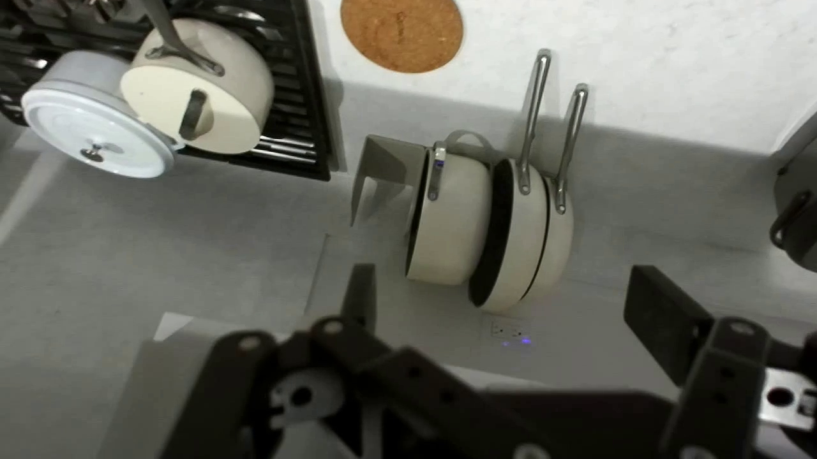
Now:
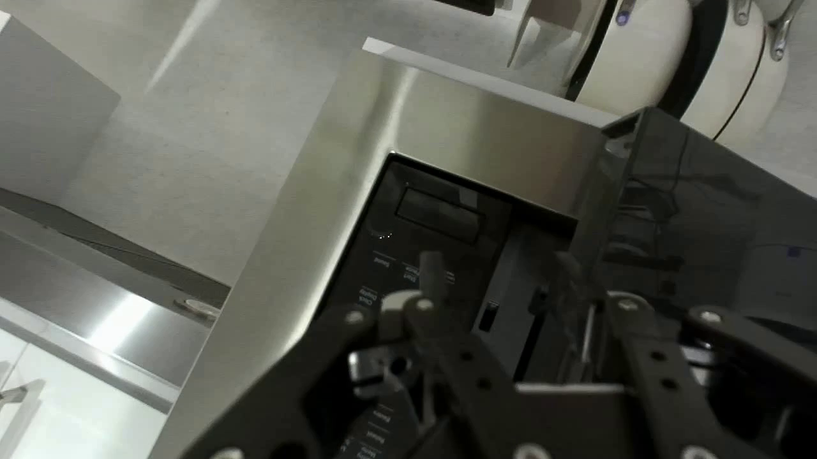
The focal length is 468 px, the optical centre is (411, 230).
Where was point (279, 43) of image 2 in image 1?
[114, 227]
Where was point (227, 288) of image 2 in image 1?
out of view
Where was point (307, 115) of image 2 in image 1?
[152, 300]
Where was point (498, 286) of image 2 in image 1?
out of view
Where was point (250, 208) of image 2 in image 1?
[91, 418]
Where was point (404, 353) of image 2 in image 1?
on the gripper
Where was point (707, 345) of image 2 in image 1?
on the gripper
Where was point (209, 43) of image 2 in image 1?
[30, 237]
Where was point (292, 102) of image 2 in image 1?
[134, 288]
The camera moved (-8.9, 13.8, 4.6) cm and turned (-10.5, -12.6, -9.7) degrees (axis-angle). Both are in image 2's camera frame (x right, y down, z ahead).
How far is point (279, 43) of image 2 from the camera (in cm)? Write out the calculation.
Match in image 1: (114, 227)
Lens distortion: small
With the camera's turn undone = (114, 227) rotated by (10.5, 12.6, 9.7) degrees = (248, 107)
Parallax in y = 107 - 43 = 64 px
Pixels from centre = 107 - 230 = -123 px
Depth = (focal length * move down - pixels from centre * move ahead) / parallax = (468 * 13.8 - (-123) * 4.6) / 64 = (6458.4 - (-565.8)) / 64 = 7024.2 / 64 = 109.8 cm
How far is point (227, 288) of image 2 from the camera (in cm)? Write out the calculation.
Match in image 1: out of view, so can't triangulate
Depth by eye: about 94.8 cm
